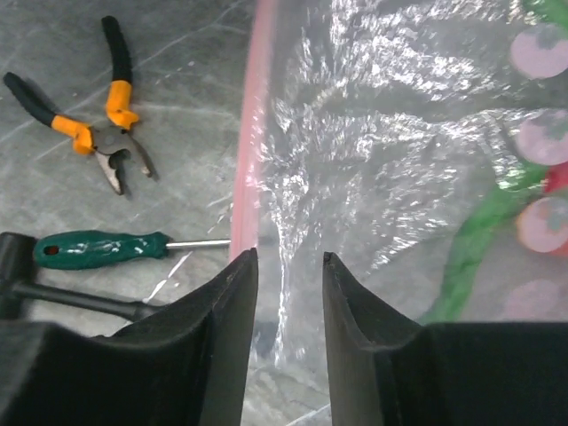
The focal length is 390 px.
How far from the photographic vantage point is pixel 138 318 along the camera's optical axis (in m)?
0.27

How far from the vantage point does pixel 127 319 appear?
0.879 ft

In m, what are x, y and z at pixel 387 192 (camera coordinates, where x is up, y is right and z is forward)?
(0.015, 0.073, 0.267)

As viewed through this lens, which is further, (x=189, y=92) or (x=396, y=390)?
(x=189, y=92)

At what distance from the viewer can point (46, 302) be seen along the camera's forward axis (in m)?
0.28

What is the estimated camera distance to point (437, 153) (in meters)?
0.26

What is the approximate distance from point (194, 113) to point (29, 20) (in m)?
0.17

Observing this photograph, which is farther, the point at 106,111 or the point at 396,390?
the point at 106,111

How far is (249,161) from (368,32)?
5.06 inches

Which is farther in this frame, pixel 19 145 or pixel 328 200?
pixel 19 145

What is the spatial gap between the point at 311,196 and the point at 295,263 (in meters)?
0.05

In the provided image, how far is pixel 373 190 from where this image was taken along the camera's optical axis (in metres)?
0.27

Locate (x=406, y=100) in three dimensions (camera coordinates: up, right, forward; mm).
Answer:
(79, 87, 267)

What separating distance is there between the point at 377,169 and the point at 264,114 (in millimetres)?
91

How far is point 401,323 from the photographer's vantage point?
0.08 meters

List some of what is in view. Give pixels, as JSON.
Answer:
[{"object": "clear zip-top bag", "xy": [382, 133]}]

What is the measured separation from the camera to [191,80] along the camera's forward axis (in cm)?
29.9

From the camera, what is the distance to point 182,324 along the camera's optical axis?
0.255 feet
